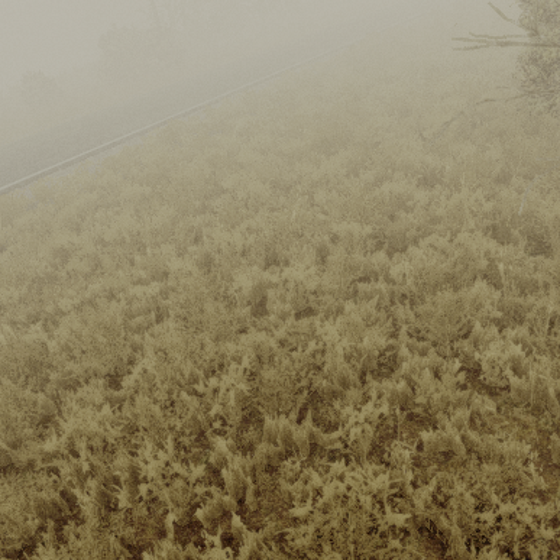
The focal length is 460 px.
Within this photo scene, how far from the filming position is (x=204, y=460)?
13.1 ft

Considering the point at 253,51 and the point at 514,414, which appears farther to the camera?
the point at 253,51

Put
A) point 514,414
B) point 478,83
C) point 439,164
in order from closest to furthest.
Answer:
1. point 514,414
2. point 439,164
3. point 478,83

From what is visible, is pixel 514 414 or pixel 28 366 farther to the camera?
pixel 28 366

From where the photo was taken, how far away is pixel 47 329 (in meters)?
6.07

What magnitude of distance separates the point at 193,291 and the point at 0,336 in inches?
97.2

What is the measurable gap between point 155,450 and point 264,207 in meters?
4.58

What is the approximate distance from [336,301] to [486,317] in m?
1.43

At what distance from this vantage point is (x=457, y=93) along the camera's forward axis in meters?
10.6

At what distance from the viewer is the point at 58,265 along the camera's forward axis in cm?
717

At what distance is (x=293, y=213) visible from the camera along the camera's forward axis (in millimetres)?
7173

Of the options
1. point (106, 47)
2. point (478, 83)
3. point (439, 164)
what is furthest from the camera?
point (106, 47)

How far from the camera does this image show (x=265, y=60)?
75.6ft

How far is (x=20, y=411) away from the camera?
4119 millimetres

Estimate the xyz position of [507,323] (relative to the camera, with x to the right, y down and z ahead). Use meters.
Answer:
(2.15, 0.40, 4.89)

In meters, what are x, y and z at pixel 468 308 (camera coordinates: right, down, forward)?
(1.73, 0.26, 4.69)

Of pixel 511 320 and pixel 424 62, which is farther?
pixel 424 62

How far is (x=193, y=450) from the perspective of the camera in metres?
3.83

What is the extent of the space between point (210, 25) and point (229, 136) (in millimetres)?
28303

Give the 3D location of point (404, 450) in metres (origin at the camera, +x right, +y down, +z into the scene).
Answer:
(0.89, 1.26, 3.70)

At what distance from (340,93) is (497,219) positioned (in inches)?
328

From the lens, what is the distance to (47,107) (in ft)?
85.6

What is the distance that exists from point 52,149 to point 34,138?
3.83 m
